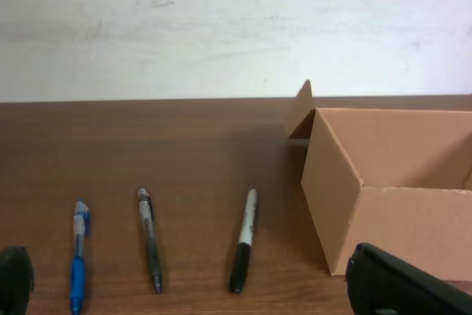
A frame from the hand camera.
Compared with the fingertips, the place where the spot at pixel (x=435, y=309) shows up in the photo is lower.
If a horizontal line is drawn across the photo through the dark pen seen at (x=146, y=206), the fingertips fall below it.
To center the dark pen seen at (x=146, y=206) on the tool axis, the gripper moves 5cm to the left and 14cm down.
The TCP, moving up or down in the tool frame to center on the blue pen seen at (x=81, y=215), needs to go 14cm down.
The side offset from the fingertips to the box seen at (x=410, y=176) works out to 25cm to the right.
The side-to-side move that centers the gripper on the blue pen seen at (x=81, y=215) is 12cm to the left.
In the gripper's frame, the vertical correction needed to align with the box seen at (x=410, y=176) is 13cm down.
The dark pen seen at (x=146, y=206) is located 27cm from the end effector's fingertips.
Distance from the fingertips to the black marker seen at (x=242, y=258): 22cm.
